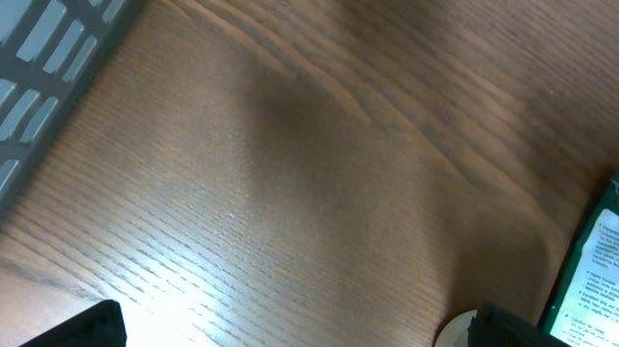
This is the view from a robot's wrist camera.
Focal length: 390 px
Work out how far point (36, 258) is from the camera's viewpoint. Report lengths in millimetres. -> about 234 millimetres
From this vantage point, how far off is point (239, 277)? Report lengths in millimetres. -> about 251 millimetres
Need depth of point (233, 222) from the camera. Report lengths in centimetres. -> about 25.1 centimetres
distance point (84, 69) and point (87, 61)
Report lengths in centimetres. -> about 0.5 centimetres
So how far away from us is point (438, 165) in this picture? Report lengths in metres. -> about 0.271 metres
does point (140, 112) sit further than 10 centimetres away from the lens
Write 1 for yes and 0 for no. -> 1
